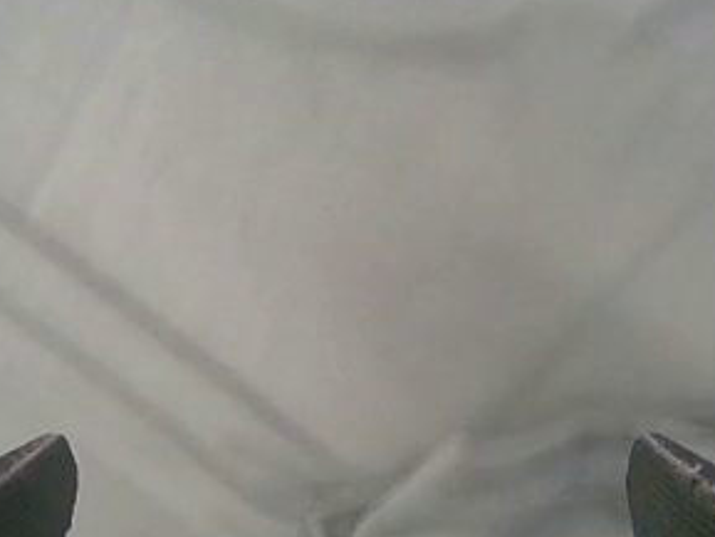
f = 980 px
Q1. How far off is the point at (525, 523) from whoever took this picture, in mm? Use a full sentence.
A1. In this image, the depth of the point at (525, 523) is roughly 243 mm.

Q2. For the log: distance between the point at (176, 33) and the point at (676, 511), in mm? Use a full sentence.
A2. Measured in 3D, the distance from the point at (176, 33) to the point at (676, 511) is 199 mm.

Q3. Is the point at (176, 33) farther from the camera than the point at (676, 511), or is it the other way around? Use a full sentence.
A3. Out of the point at (176, 33) and the point at (676, 511), the one further from the camera is the point at (176, 33).

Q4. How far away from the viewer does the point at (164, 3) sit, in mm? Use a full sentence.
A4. The point at (164, 3) has a depth from the camera of 275 mm.

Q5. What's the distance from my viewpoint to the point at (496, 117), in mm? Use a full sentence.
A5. The depth at the point at (496, 117) is 249 mm.

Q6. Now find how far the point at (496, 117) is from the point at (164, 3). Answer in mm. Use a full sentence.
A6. Measured in 3D, the distance from the point at (164, 3) to the point at (496, 117) is 99 mm.

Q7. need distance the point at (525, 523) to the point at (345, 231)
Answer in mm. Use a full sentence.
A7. The direct distance between the point at (525, 523) and the point at (345, 231) works out to 89 mm.

